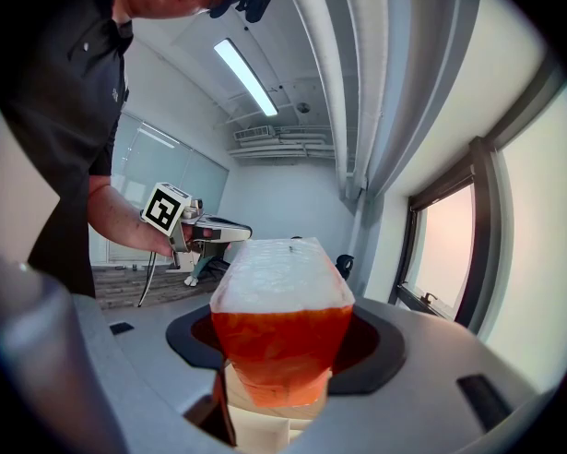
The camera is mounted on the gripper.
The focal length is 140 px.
The point at 243,200 is further than the point at 407,212 by how much? Around 7.0 feet
Ranking the point at 396,200 and the point at 203,200 by distance from the camera, which comes out farther? The point at 203,200
How far would I have to move to get from the point at 212,273 to the point at 227,130 in a straight line? Around 10.9 feet
If you stretched a string from the point at 396,200 straight to the point at 243,200, how long would it be? Around 9.7 feet
Which is farther away in this picture, the point at 227,130 or the point at 212,273? The point at 227,130
